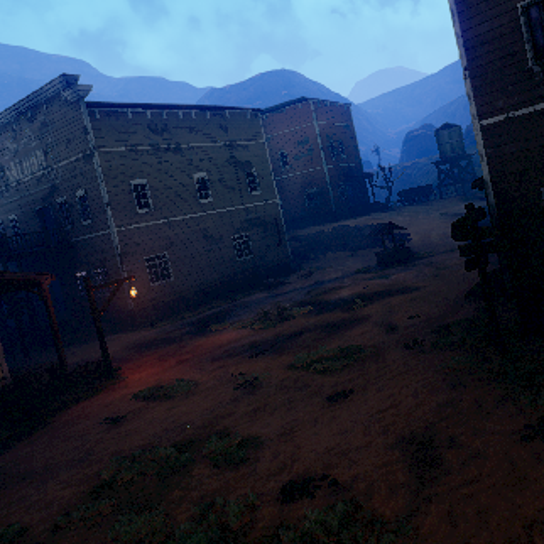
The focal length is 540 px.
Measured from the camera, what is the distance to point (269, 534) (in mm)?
7358

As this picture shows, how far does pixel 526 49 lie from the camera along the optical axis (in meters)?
10.3

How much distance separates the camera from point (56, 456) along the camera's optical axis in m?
12.7

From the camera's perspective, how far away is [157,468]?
33.9 feet

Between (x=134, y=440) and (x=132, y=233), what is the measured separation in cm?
1780

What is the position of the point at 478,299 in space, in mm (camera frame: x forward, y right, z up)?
(16404, 6594, -870)

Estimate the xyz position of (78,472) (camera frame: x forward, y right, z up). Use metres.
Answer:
(11.55, -3.58, -3.79)

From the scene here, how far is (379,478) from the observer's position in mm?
7831

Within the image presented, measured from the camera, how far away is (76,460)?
12244 millimetres

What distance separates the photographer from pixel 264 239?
3527cm

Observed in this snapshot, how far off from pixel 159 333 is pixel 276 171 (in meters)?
28.3

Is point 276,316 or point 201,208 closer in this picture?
point 276,316

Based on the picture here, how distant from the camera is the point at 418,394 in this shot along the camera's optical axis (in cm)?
1026

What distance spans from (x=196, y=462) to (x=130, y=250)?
64.8 feet

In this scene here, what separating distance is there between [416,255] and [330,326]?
14049mm

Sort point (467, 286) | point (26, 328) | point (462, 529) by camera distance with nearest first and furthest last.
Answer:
point (462, 529) → point (467, 286) → point (26, 328)

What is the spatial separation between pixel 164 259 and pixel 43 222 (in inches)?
316

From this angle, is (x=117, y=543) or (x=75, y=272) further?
(x=75, y=272)

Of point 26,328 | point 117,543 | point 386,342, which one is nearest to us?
point 117,543

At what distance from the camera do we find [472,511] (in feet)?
21.0

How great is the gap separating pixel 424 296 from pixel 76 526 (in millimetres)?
13068

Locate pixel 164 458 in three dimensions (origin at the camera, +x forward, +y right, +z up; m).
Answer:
(11.00, -1.90, -3.46)
